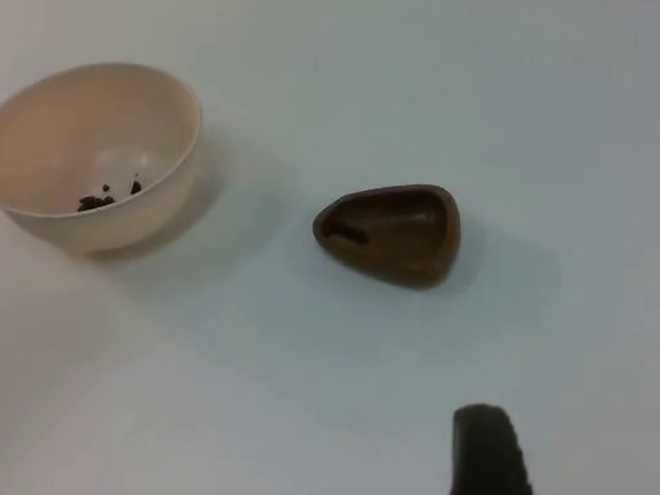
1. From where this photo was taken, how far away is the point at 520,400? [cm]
42.4 centimeters
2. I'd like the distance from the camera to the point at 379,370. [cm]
44.3 centimeters
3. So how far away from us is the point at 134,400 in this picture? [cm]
44.6 centimeters
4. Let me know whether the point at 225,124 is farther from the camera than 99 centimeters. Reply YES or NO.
NO
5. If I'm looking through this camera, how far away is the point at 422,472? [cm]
40.1 centimeters
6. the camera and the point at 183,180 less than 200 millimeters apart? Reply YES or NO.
NO
